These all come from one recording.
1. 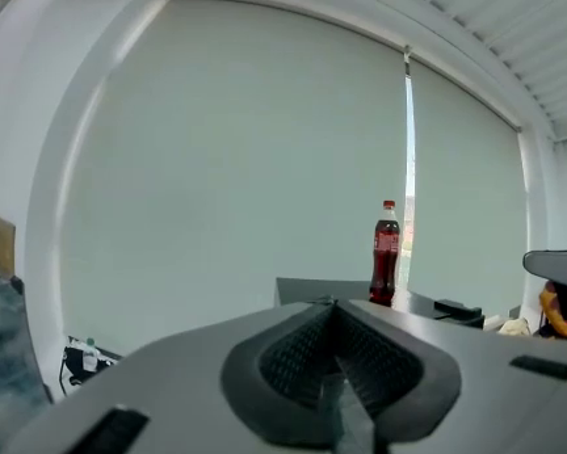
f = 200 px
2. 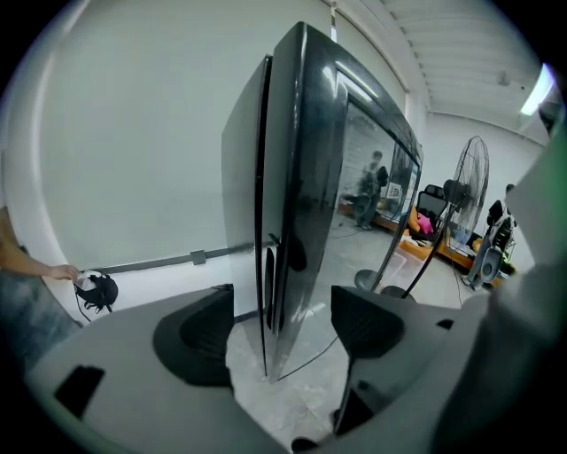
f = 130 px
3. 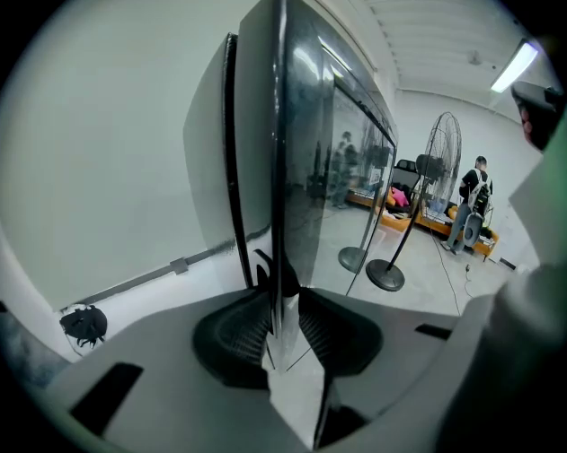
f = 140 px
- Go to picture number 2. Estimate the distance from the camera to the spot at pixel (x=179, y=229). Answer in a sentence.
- The picture puts the spot at pixel (x=179, y=229) at a depth of 58.4 cm.
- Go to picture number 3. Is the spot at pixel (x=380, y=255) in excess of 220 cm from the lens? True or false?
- false
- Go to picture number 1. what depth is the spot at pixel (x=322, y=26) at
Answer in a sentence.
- Relative to the camera, the spot at pixel (x=322, y=26) sits at a depth of 85.8 cm.
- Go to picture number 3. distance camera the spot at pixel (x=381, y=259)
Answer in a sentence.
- The spot at pixel (x=381, y=259) lies at roughly 126.5 cm from the camera.
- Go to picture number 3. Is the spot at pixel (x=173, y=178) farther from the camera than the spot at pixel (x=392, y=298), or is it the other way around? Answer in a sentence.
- Looking at the spot at pixel (x=173, y=178) and the spot at pixel (x=392, y=298), the one further back is the spot at pixel (x=392, y=298).
